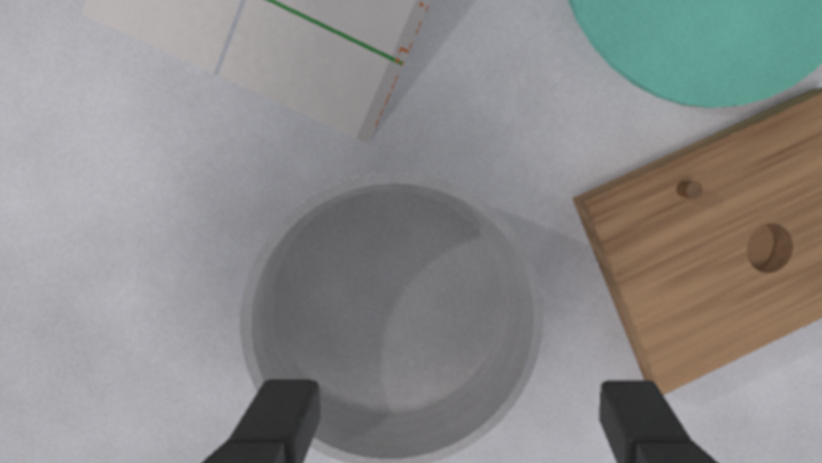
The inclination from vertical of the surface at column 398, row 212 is 90°.
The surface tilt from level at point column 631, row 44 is 0°.
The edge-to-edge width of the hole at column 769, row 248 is 0.014 m.
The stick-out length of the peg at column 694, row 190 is 0.006 m.
